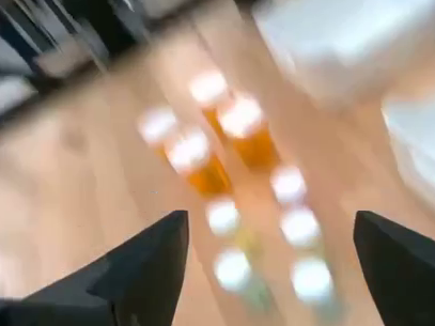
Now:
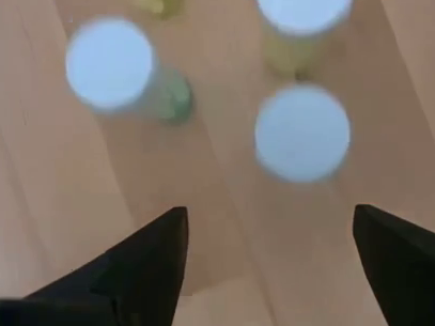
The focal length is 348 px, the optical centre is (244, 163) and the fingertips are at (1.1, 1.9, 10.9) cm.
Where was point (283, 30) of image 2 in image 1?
[293, 242]
